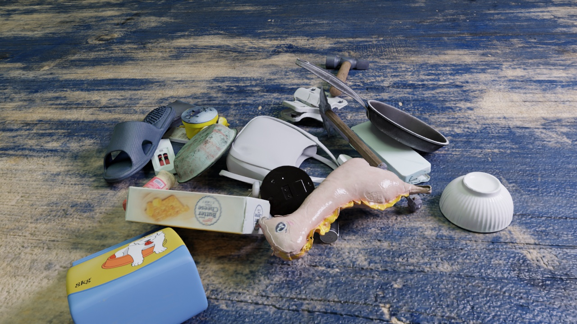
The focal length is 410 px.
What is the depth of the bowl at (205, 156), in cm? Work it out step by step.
Edges: (177, 179), (235, 129)
True size across the line of sight ≈ 15.4 cm
Size in pixels = √((235 − 177)² + (179 − 129)²) = 77 px
Depth = focal length × true size / size in pixels = 410 × 15.4 / 77 = 82.0 cm
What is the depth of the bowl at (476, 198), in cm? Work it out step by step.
Edges: (438, 203), (513, 203)
True size across the line of sight ≈ 12.7 cm
Size in pixels = 513 − 438 = 75 px
Depth = focal length × true size / size in pixels = 410 × 12.7 / 75 = 69.4 cm
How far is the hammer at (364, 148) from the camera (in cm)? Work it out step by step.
Edges: (318, 103), (415, 211)
True size across the line of sight ≈ 28.3 cm
Size in pixels = √((415 − 318)² + (211 − 103)²) = 145 px
Depth = focal length × true size / size in pixels = 410 × 28.3 / 145 = 80.0 cm
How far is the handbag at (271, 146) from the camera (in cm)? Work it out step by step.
Edges: (235, 138), (336, 168)
True size across the line of sight ≈ 21.2 cm
Size in pixels = √((336 − 235)² + (168 − 138)²) = 105 px
Depth = focal length × true size / size in pixels = 410 × 21.2 / 105 = 82.8 cm
